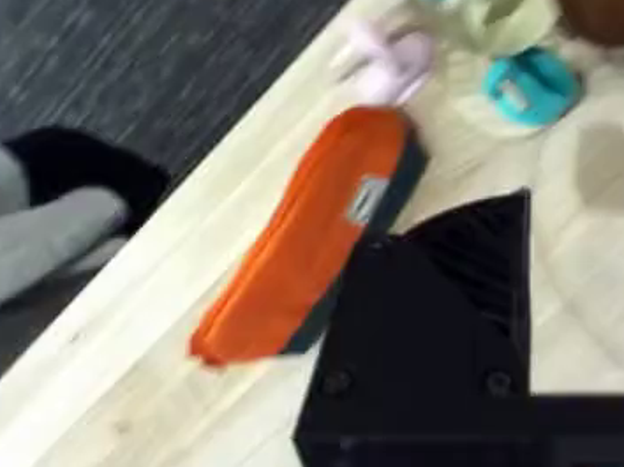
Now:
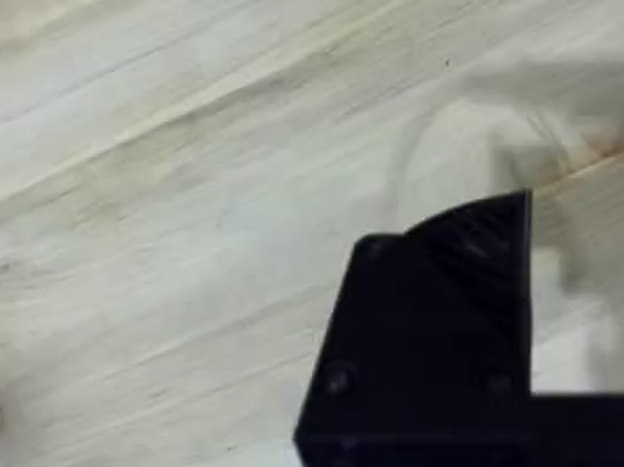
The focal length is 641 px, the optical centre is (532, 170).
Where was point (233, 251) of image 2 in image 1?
out of view
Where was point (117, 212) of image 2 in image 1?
out of view
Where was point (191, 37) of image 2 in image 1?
[294, 419]
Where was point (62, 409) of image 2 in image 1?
out of view
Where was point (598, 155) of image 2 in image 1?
hidden
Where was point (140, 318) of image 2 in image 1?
out of view
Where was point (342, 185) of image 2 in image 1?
out of view
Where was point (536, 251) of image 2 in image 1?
out of view
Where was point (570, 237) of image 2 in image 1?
out of view
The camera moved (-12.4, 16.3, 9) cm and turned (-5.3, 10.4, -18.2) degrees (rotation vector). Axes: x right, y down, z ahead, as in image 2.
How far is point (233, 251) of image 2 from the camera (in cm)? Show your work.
In image 1: out of view, so can't triangulate
Depth by eye ≈ 42.5 cm
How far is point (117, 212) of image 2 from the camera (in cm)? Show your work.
In image 1: out of view, so can't triangulate
Depth by eye ≈ 43.1 cm
